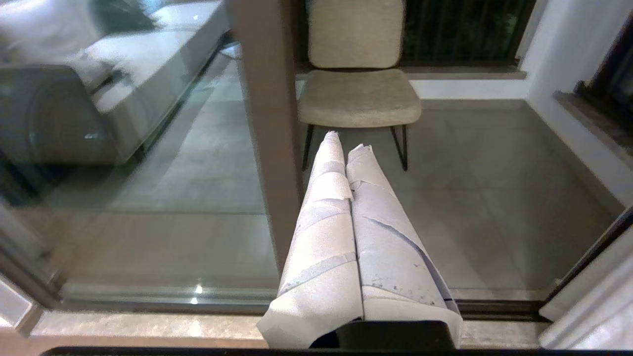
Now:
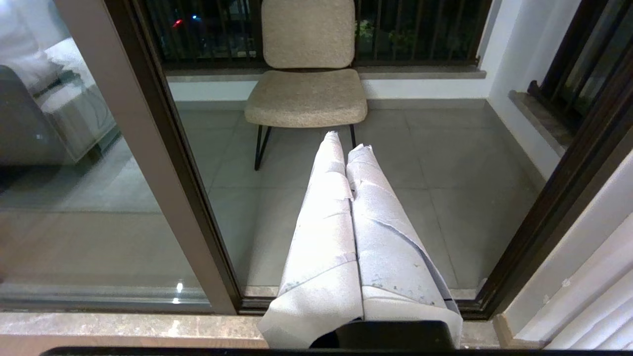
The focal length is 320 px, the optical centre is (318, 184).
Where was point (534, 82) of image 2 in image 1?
[581, 82]
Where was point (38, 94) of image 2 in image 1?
[92, 93]
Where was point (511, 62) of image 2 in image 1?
[555, 62]
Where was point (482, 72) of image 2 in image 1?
[522, 73]
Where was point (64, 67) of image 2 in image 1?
[114, 66]
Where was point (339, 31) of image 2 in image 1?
[387, 31]
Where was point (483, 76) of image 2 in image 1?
[523, 77]
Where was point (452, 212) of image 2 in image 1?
[507, 213]
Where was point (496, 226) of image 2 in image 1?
[552, 226]
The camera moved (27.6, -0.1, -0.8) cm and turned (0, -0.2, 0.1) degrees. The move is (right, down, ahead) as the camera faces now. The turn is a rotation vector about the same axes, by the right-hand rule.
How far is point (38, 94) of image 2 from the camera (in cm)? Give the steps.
In image 1: (92, 93)
Lens distortion: too large to triangulate
Depth: about 140.5 cm
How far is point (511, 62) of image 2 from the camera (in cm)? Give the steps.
In image 1: (555, 62)
Lens distortion: small
With the camera's turn undone = (555, 62) rotated by (0, 0.2, -0.1) degrees = (557, 61)
Disparity in x = 557 - 511 = 46 px
Pixels from centre = 557 - 318 = 239 px
Depth = (focal length * move right - pixels from centre * move ahead) / disparity = (320 * 27.6 - 239 * (-0.8)) / 46 = (8832 - (-191.2)) / 46 = 9023.2 / 46 = 196.2 cm
